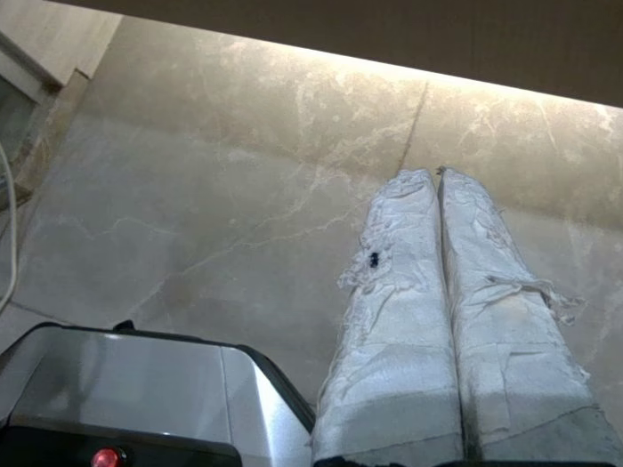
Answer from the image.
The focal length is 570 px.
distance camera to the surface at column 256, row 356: 581 millimetres
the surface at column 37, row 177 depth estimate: 1015 millimetres
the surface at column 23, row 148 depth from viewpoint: 1000 millimetres
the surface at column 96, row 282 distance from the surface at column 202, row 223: 182 millimetres
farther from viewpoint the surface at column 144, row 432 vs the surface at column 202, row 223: the surface at column 202, row 223
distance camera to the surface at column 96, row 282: 928 millimetres
